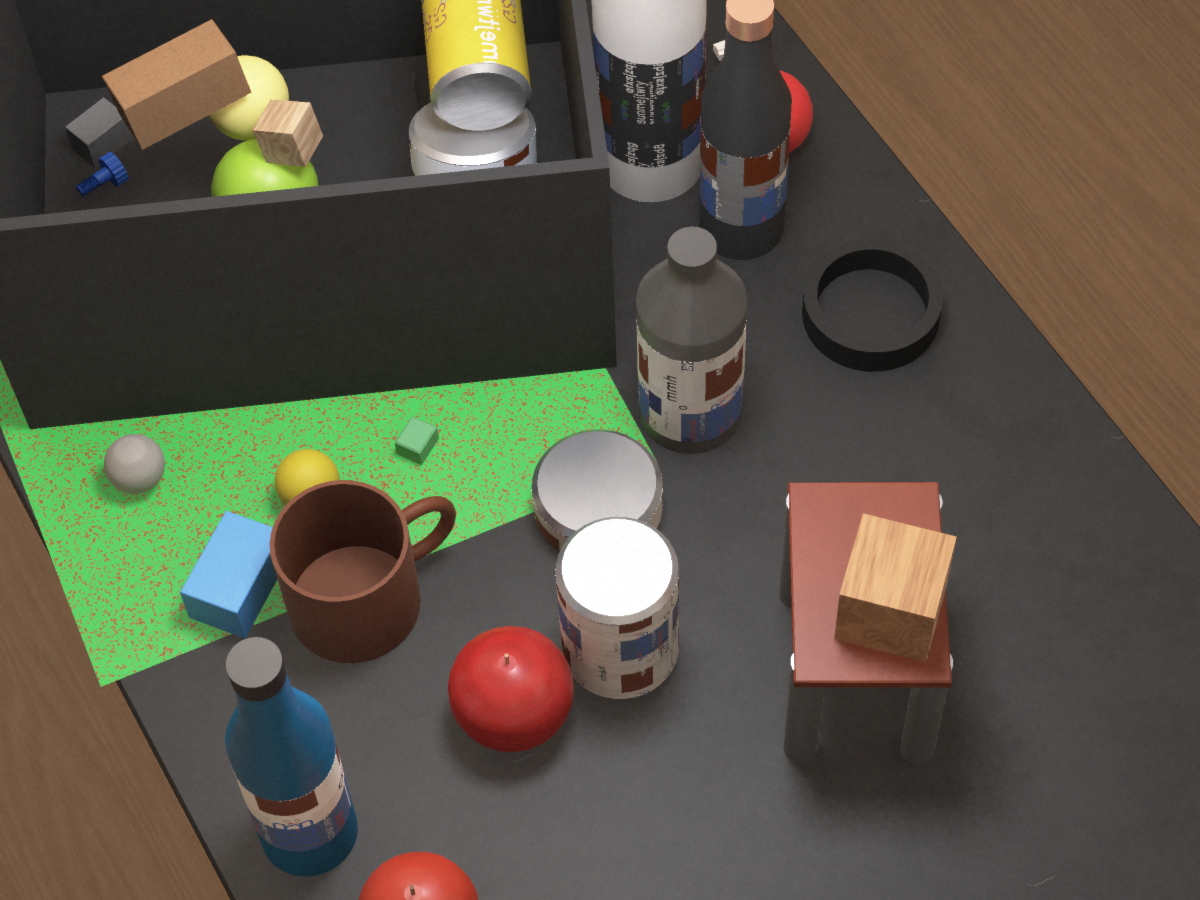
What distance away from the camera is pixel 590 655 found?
1502mm

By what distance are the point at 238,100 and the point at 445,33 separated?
0.482ft

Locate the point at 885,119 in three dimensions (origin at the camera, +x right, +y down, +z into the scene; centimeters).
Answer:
(34.5, -40.0, 297.7)

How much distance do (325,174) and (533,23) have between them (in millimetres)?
192

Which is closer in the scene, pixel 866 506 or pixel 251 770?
pixel 251 770

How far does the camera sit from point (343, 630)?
5.015 feet

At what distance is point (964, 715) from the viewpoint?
153.8 cm

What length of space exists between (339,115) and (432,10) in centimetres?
19.3

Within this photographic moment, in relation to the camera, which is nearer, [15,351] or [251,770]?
[251,770]

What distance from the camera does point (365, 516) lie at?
5.154 feet

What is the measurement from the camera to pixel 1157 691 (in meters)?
1.543

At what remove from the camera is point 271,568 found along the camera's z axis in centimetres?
158.2

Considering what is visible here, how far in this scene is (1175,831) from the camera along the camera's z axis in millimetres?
1494

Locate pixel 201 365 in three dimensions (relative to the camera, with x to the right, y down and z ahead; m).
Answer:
(-0.263, -0.056, 1.623)

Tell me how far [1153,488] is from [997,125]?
4.647 feet

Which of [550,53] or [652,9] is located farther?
[550,53]

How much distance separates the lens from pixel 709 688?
1.552m

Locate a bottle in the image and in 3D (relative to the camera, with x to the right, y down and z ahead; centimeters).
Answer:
(745, 138), at (9.5, -20.4, 160.8)
